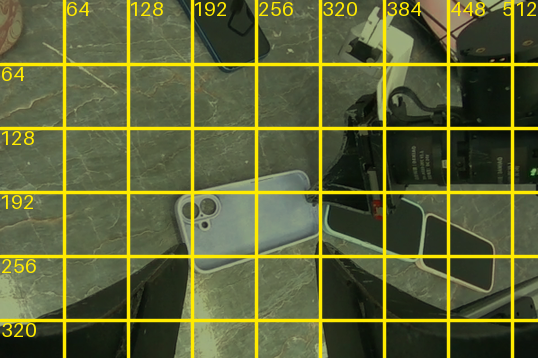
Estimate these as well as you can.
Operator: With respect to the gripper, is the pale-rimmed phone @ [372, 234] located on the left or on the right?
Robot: right
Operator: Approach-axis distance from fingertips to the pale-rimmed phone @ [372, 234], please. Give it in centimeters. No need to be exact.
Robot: 16
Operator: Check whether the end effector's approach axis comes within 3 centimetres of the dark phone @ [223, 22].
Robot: Nope.
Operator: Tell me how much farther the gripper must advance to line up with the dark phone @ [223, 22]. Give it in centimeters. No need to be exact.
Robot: 31
